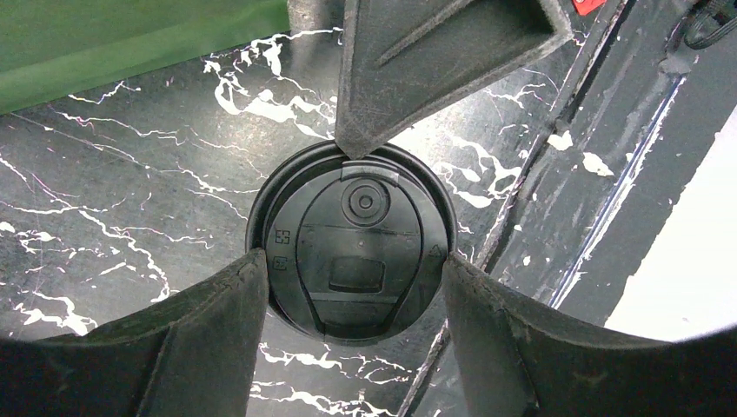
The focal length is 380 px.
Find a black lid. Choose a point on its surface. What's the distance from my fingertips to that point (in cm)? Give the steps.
Where the fingertips would meet: at (355, 256), depth: about 14.9 cm
Black lid: at (351, 223), depth: about 14.0 cm
Forward = object depth - fingertip depth = 14.0 - 14.9 = -0.9 cm
Right of the fingertips: about -0.1 cm
Down from the fingertips: about -1.3 cm
Straight-line distance = sqrt(forward^2 + right^2 + down^2) = sqrt((-0.9)^2 + (-0.1)^2 + (-1.3)^2) = 1.6 cm
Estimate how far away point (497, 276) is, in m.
0.297
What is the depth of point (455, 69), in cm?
11.1
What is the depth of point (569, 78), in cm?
26.7
